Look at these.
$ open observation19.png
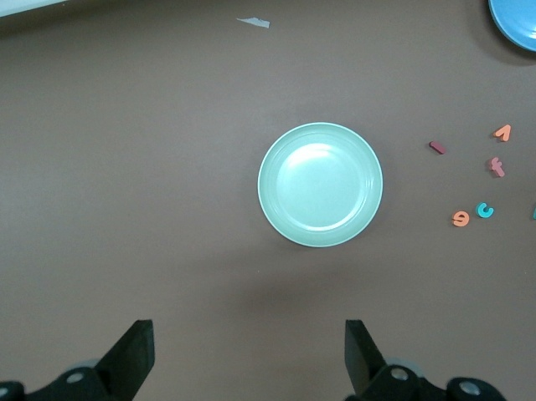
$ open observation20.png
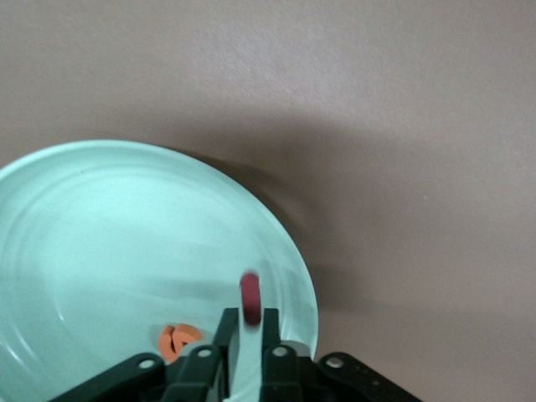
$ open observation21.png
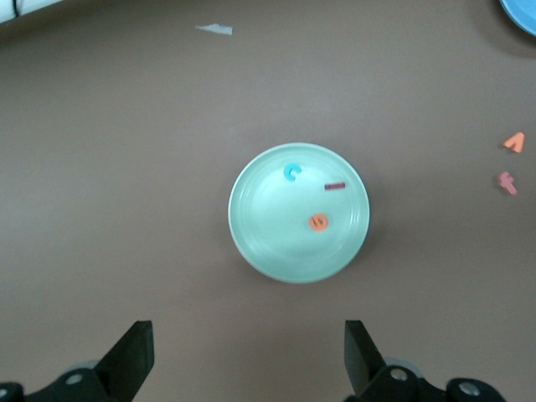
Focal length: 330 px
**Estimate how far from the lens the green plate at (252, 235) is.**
The green plate at (252, 235) lies at roughly 47.9 cm from the camera.

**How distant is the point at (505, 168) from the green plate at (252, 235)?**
A straight line from the green plate at (252, 235) to the point at (505, 168) would be 36.5 cm long.

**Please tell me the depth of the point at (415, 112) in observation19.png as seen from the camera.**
Relative to the camera, the point at (415, 112) in observation19.png sits at a depth of 52.3 cm.

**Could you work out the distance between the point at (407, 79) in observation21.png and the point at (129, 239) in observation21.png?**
The estimated distance from the point at (129, 239) in observation21.png to the point at (407, 79) in observation21.png is 47.2 cm.

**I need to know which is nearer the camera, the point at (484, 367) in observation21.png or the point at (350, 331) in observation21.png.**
The nearer to the camera, of the point at (484, 367) in observation21.png and the point at (350, 331) in observation21.png, is the point at (350, 331) in observation21.png.

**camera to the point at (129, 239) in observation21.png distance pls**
In camera coordinates, the point at (129, 239) in observation21.png has a depth of 51.0 cm.

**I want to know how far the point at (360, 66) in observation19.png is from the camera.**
Measured from the camera, the point at (360, 66) in observation19.png is 51.9 cm away.

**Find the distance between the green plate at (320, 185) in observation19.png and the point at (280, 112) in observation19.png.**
A string stretched from the green plate at (320, 185) in observation19.png to the point at (280, 112) in observation19.png would measure 13.5 cm.

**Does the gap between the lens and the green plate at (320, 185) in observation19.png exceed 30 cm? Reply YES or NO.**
YES

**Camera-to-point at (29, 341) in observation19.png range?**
The distance between the lens and the point at (29, 341) in observation19.png is 57.3 cm.

